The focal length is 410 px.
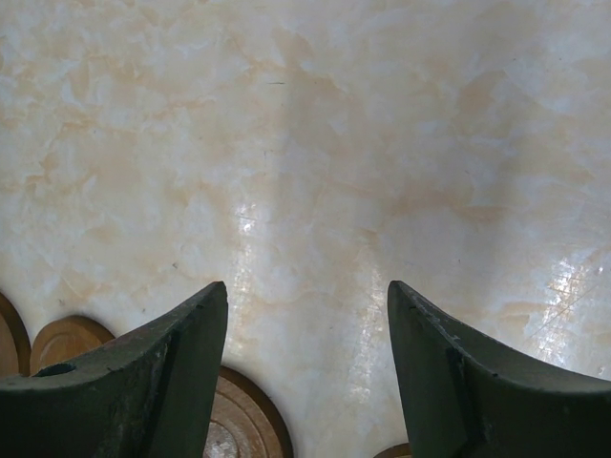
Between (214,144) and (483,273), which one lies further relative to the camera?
(214,144)

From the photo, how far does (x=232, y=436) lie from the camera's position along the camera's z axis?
0.264 meters

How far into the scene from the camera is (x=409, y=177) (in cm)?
20.4

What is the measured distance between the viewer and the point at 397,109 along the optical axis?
0.662 feet

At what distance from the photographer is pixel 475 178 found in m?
0.191

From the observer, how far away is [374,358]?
224 millimetres

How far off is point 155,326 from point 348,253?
13.6cm

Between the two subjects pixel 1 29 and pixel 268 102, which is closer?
pixel 268 102

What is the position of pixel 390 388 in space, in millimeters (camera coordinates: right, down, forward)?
(47, 87, 222)

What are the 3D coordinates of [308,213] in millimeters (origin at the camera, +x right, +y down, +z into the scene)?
(2, -9, 229)

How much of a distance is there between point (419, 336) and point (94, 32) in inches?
11.50

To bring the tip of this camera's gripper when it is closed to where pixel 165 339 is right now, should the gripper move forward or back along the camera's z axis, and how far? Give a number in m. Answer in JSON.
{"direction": "back", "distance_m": 0.057}

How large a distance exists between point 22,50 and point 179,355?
0.327 m

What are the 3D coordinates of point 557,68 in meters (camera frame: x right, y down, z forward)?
(0.107, -0.069, 0.172)

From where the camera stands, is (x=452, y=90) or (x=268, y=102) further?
(x=268, y=102)

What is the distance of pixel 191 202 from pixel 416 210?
14.0 centimetres

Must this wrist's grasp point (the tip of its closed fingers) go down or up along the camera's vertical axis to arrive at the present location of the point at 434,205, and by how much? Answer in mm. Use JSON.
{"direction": "up", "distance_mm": 33}

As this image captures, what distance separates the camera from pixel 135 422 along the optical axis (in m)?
0.071

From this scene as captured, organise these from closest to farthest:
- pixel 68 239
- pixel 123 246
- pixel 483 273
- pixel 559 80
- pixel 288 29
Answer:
pixel 559 80
pixel 483 273
pixel 288 29
pixel 123 246
pixel 68 239

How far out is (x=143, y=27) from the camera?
0.857 ft

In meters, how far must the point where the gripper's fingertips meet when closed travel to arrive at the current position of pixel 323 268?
0.082

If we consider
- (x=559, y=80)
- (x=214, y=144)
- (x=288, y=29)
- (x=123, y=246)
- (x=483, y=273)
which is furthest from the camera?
(x=123, y=246)

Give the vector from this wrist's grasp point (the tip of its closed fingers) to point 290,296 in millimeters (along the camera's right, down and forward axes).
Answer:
(-9, 18, 92)

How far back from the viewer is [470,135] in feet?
0.621

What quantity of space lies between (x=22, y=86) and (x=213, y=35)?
17.8 centimetres

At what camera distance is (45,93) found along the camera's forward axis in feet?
1.008

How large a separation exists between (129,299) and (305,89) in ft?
0.634
